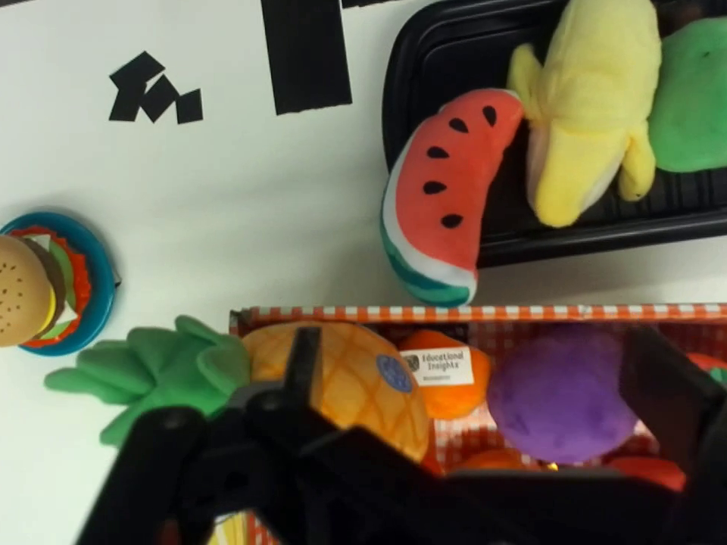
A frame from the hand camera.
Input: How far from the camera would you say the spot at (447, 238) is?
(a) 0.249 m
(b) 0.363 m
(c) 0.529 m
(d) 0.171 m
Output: (a)
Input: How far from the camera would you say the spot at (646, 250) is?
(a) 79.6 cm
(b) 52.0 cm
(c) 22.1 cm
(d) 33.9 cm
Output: (d)
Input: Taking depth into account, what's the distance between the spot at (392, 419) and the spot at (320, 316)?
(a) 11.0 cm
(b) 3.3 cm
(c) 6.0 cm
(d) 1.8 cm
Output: (c)
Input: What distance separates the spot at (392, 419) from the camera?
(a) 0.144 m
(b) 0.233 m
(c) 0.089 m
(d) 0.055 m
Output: (b)
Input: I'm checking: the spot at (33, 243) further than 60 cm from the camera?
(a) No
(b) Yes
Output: (a)
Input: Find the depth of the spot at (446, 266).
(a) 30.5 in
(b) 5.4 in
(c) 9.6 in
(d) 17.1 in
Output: (c)
